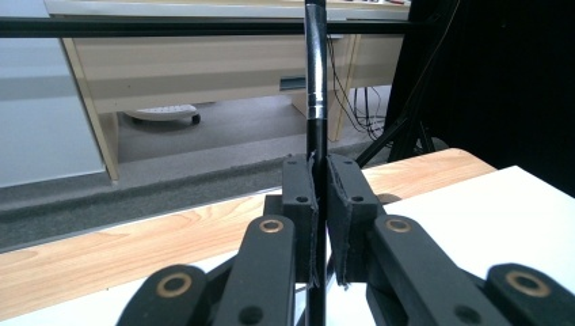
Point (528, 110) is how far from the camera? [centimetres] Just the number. 110.1
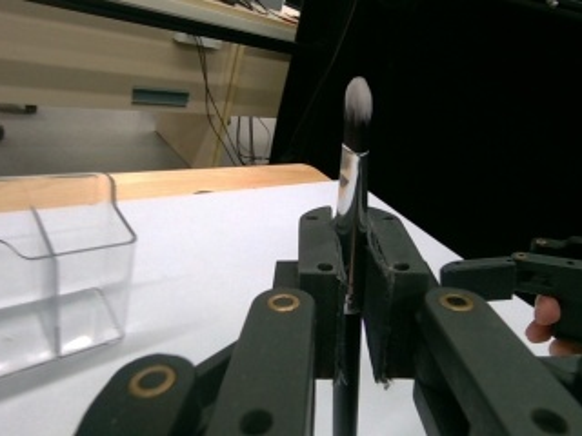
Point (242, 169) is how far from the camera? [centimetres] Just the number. 62.3
